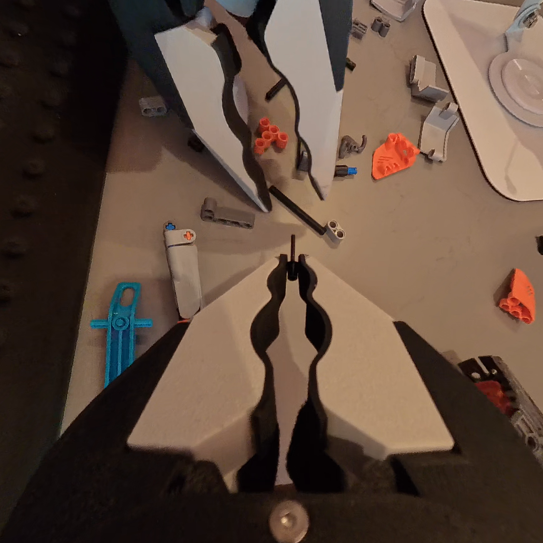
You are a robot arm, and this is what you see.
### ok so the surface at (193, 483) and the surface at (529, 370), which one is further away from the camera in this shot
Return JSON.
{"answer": "surface at (529, 370)"}

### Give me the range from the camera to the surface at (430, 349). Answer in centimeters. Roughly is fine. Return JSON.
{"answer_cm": 8}

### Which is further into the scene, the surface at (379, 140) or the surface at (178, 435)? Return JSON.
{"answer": "surface at (379, 140)"}

